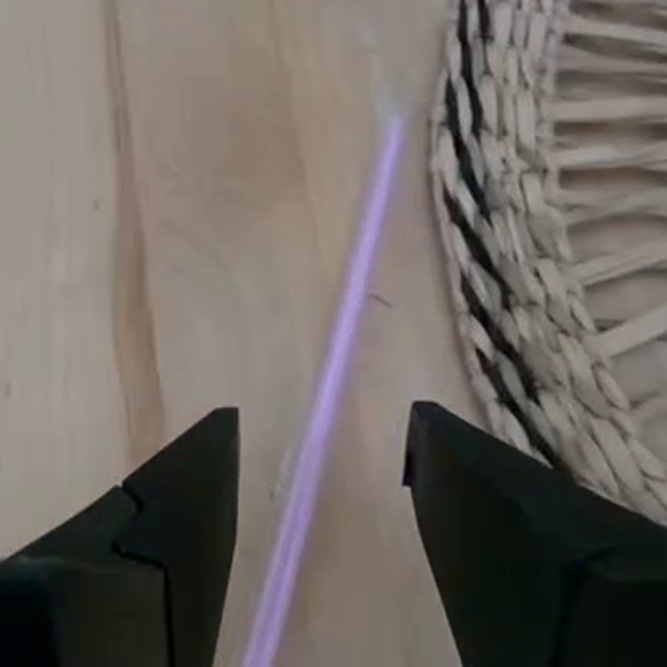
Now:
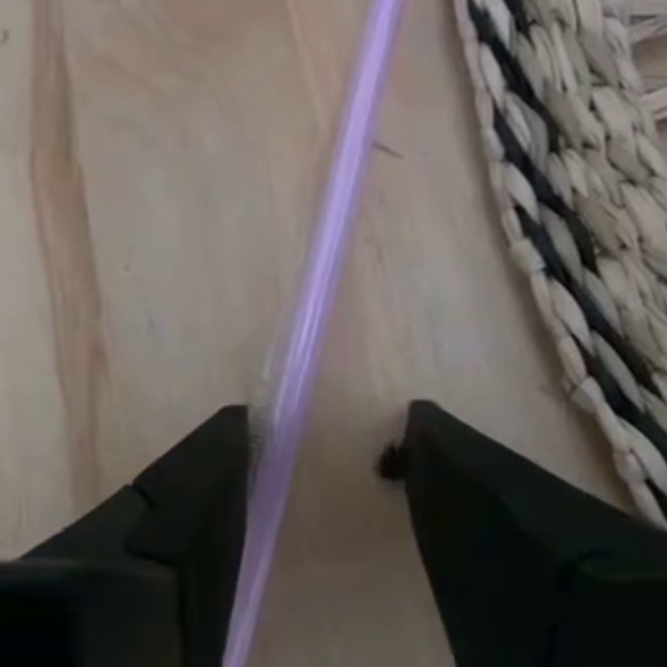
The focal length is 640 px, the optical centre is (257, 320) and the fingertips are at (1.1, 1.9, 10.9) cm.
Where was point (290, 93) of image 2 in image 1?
[309, 255]
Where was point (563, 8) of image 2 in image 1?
[515, 197]
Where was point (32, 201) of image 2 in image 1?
[113, 331]
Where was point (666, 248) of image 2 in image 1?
[590, 385]
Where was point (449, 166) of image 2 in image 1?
[428, 317]
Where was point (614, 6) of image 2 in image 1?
[554, 197]
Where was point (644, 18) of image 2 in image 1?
[577, 207]
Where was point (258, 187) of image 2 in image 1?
[284, 325]
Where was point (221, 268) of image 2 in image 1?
[255, 384]
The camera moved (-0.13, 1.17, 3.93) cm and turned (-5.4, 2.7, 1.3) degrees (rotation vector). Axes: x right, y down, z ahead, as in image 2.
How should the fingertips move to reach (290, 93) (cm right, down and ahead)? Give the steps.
Match in image 1: (309, 255)
Lens distortion: small
With the camera's turn undone = (309, 255) rotated by (5.4, -2.7, -1.3) degrees = (277, 193)
Shift in y = 193 − 93 = 100 px
Pixels from centre = 193 − 320 = -127 px
Depth = (focal length × move down − pixels from centre × move ahead) / shift = (640 × 1.17 − (-127) × 3.93) / 100 = (748.8 − (-499.11)) / 100 = 1247.91 / 100 = 12.5 cm
Right of the camera = (x − centre x) × depth / focal length = (290 − 257) × 12.5 / 640 = 0.6 cm
Down from the camera = (y − centre y) × depth / focal length = (93 − 320) × 12.5 / 640 = -4.4 cm
From the fingertips = (right, down, depth) − fingertips = (0.6, -4.4, 12.5) − (1.1, 1.9, 10.9) = (-0.5, -6.3, 1.6) cm
Would the fingertips close on that exact spot? no
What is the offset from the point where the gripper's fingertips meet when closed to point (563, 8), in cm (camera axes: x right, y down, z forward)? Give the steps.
Match in image 1: (515, 197)
Lens distortion: small
With the camera's turn undone = (515, 197) rotated by (5.4, -2.7, -1.3) degrees = (483, 130)
Shift in y = 130 − 8 = 122 px
Pixels from centre = 130 − 320 = -190 px
Depth = (focal length × move down − pixels from centre × move ahead) / shift = (640 × 1.17 − (-190) × 3.93) / 122 = (748.8 − (-746.7)) / 122 = 1495.5 / 122 = 12.3 cm
Right of the camera ≈ 6.0 cm
Down from the camera ≈ -6.1 cm
From the fingertips = (right, down, depth) − fingertips = (6.0, -6.1, 12.3) − (1.1, 1.9, 10.9) = (4.9, -8.0, 1.4) cm
Would the fingertips close on that exact spot? no
